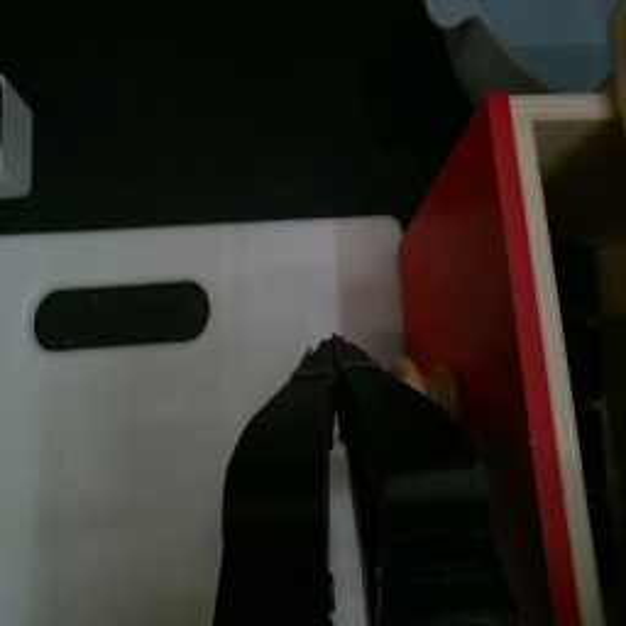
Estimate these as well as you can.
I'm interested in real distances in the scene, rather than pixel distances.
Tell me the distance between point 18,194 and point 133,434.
Approximately 4.4 in

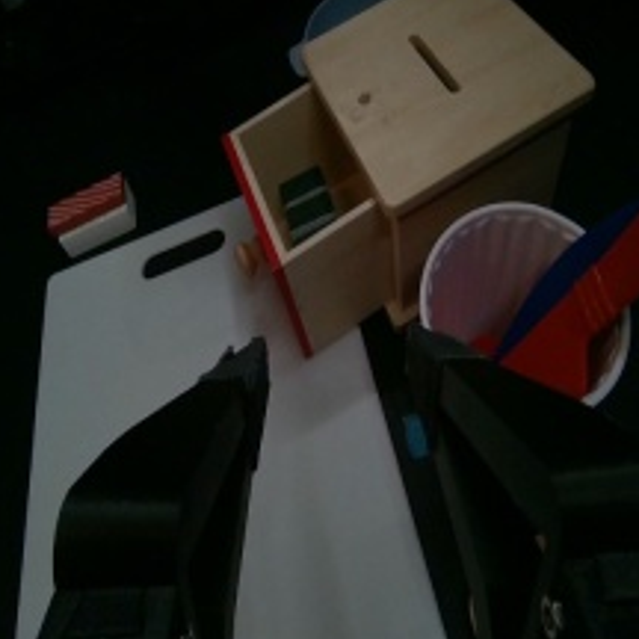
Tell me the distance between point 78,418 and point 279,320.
Approximately 6.8 in

